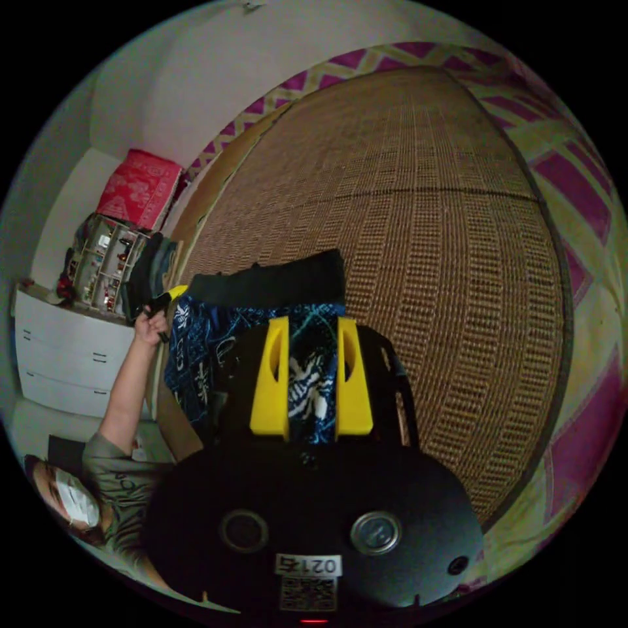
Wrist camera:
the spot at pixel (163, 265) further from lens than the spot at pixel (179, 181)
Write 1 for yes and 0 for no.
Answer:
0
